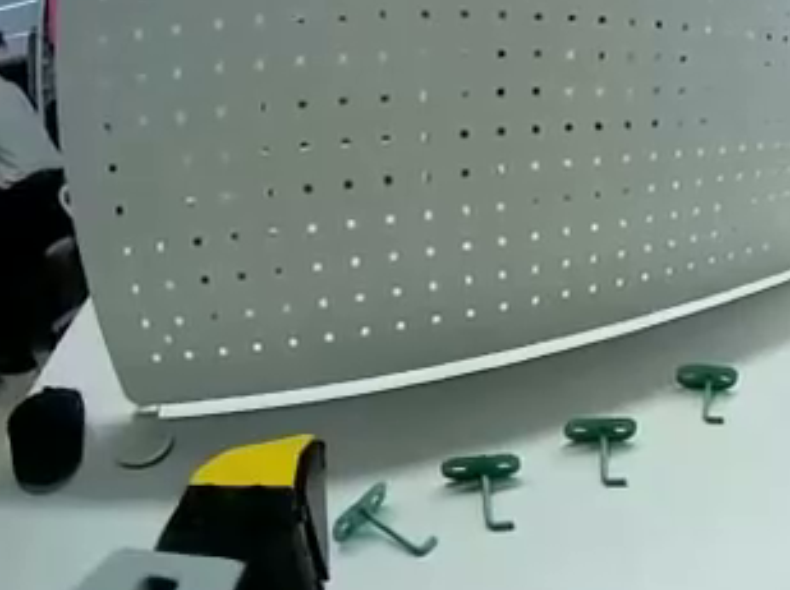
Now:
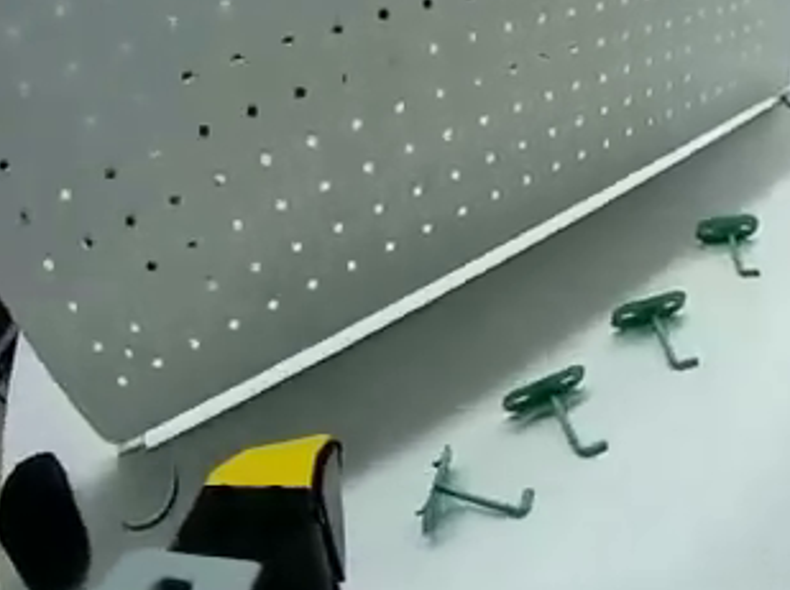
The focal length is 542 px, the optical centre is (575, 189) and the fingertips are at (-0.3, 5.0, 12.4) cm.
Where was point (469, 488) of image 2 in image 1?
[391, 523]
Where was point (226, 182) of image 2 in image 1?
[281, 235]
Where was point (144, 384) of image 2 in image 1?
[173, 367]
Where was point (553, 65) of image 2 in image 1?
[604, 201]
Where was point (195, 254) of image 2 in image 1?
[242, 283]
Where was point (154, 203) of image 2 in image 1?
[220, 233]
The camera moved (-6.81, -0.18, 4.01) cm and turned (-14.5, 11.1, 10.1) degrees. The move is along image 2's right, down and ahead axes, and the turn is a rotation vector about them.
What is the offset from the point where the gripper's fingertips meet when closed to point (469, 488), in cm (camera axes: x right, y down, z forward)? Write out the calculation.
Match in image 1: (391, 523)
Lens distortion: large, but it has little effect on this depth
With the camera's turn undone = (391, 523) rotated by (14.5, -11.1, -10.1) degrees = (345, 406)
Disparity in x = 345 - 469 = -124 px
Pixels from centre = 345 - 575 = -230 px
Depth = (focal length * move right - pixels from centre * move ahead) / disparity = (542 * (-6.81) - (-230) * 4.01) / (-124) = (-3691.02 - (-922.3)) / (-124) = -2768.72 / (-124) = 22.3 cm
Right of the camera ≈ -5.0 cm
Down from the camera ≈ 14.0 cm
Offset = (right, down, depth) - fingertips = (-5.0, 14.0, 22.3) - (-0.3, 5.0, 12.4) = (-4.7, 9.0, 9.9) cm
Is that point where the fingertips would close? no
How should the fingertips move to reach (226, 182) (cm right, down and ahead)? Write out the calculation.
Match in image 1: (281, 235)
Lens distortion: too large to triangulate
Depth by eye ≈ 22.1 cm
Right of the camera ≈ -16.8 cm
Down from the camera ≈ -0.3 cm
Offset = (right, down, depth) - fingertips = (-16.8, -0.3, 22.1) - (-0.3, 5.0, 12.4) = (-16.5, -5.3, 9.7) cm
Is that point where the fingertips would close? no
